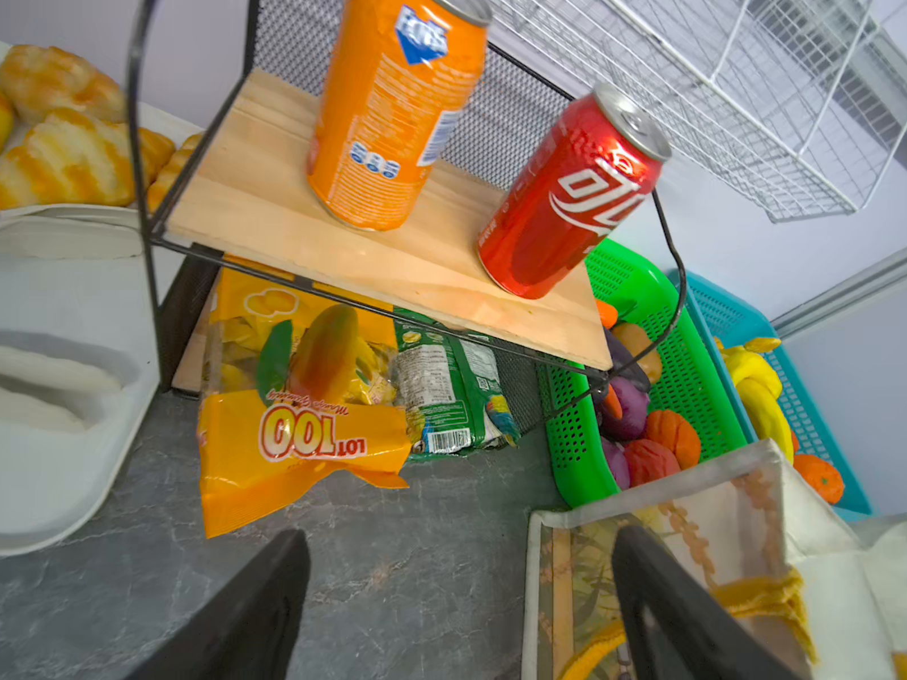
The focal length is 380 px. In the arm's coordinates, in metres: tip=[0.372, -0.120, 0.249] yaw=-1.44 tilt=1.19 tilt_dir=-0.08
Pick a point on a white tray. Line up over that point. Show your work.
White tray: at (1, 485)
Where the gripper would land: (280, 622)
Error right in the picture ≈ -0.171 m
Error up in the picture ≈ 0.057 m
Picture right, in the arm's axes = (cos(yaw), sin(yaw)) = (cos(-1.44), sin(-1.44)) = (0.130, -0.991)
Picture up, in the arm's axes = (-sin(yaw), cos(yaw)) = (0.991, 0.130)
Move = error right * picture right + error up * picture up = -0.171 * (0.130, -0.991) + 0.057 * (0.991, 0.130) = (0.034, 0.177) m
Target = tip + move = (0.372, -0.120) + (0.034, 0.177) = (0.406, 0.057) m
Length of the move = sqrt(0.034^2 + 0.177^2) = 0.180 m
Lined up before the move (within 0.02 m)? 0.180 >= 0.02, so no
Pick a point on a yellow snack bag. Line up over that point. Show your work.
Yellow snack bag: at (300, 416)
Where the gripper would land: (280, 622)
Error right in the picture ≈ -0.028 m (measured parallel to the ground, though from here the point appears right of the landing spot)
Error up in the picture ≈ 0.093 m
Picture right, in the arm's axes = (cos(yaw), sin(yaw)) = (cos(-1.44), sin(-1.44)) = (0.130, -0.991)
Picture up, in the arm's axes = (-sin(yaw), cos(yaw)) = (0.991, 0.130)
Move = error right * picture right + error up * picture up = -0.028 * (0.130, -0.991) + 0.093 * (0.991, 0.130) = (0.089, 0.040) m
Target = tip + move = (0.372, -0.120) + (0.089, 0.040) = (0.461, -0.080) m
Length of the move = sqrt(0.089^2 + 0.040^2) = 0.098 m
Lined up before the move (within 0.02 m)? 0.098 >= 0.02, so no
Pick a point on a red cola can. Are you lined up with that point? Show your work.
Red cola can: at (591, 171)
Where the gripper would land: (280, 622)
Error right in the picture ≈ 0.063 m
Error up in the picture ≈ 0.162 m
Picture right, in the arm's axes = (cos(yaw), sin(yaw)) = (cos(-1.44), sin(-1.44)) = (0.130, -0.991)
Picture up, in the arm's axes = (-sin(yaw), cos(yaw)) = (0.991, 0.130)
Move = error right * picture right + error up * picture up = 0.063 * (0.130, -0.991) + 0.162 * (0.991, 0.130) = (0.169, -0.041) m
Target = tip + move = (0.372, -0.120) + (0.169, -0.041) = (0.541, -0.161) m
Length of the move = sqrt(0.169^2 + (-0.041)^2) = 0.174 m
Lined up (within 0.02 m)? 0.174 >= 0.02, so no
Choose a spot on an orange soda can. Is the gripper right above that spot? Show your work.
Orange soda can: at (406, 67)
Where the gripper would land: (280, 622)
Error right in the picture ≈ -0.037 m (measured parallel to the ground, though from here the point appears right of the landing spot)
Error up in the picture ≈ 0.160 m
Picture right, in the arm's axes = (cos(yaw), sin(yaw)) = (cos(-1.44), sin(-1.44)) = (0.130, -0.991)
Picture up, in the arm's axes = (-sin(yaw), cos(yaw)) = (0.991, 0.130)
Move = error right * picture right + error up * picture up = -0.037 * (0.130, -0.991) + 0.160 * (0.991, 0.130) = (0.154, 0.057) m
Target = tip + move = (0.372, -0.120) + (0.154, 0.057) = (0.526, -0.063) m
Length of the move = sqrt(0.154^2 + 0.057^2) = 0.164 m
Lined up (within 0.02 m)? 0.164 >= 0.02, so no
